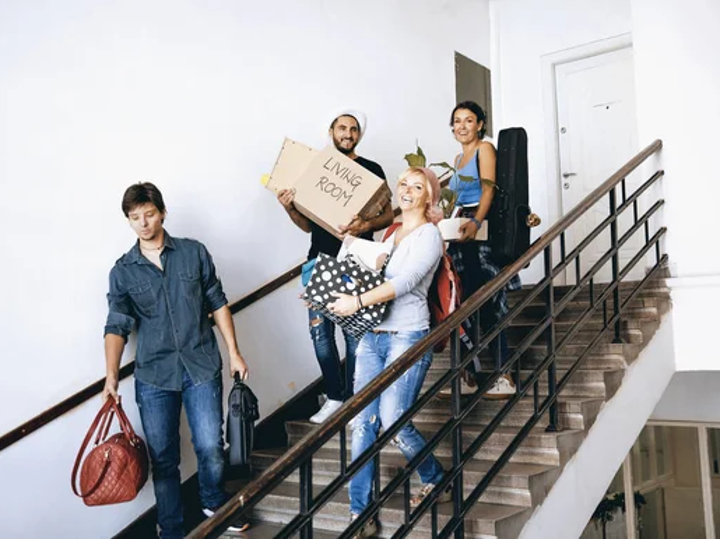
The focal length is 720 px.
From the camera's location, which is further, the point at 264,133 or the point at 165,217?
the point at 264,133

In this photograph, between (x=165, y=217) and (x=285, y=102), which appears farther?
(x=285, y=102)

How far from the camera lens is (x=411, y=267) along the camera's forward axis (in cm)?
229

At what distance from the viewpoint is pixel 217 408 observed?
2.70m

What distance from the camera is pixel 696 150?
11.8 feet

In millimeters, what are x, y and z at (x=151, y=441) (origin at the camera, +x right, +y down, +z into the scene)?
(-780, 647, 2664)

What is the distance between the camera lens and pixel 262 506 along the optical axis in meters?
2.90

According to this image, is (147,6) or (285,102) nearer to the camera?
(147,6)

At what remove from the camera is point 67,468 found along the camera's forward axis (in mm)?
2762

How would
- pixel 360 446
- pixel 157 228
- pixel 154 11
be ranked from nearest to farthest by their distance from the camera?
pixel 360 446
pixel 157 228
pixel 154 11

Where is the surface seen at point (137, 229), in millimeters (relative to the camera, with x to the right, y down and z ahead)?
(-844, -151, 2697)

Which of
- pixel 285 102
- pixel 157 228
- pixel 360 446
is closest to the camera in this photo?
pixel 360 446

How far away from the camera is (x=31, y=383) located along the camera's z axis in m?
2.69

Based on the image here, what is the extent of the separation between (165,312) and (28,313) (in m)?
0.52

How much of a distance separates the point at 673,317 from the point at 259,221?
2.13m

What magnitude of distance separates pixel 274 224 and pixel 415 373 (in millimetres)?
1742

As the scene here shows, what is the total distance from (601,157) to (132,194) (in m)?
3.69

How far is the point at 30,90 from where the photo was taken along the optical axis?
2.75 m

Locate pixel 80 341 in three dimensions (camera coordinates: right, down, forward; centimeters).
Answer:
(-113, 29, 287)

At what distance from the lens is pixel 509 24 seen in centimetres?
572

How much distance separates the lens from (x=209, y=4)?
11.5 ft

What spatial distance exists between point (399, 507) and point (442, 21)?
3.92m

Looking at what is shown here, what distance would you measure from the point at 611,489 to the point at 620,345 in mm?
4157
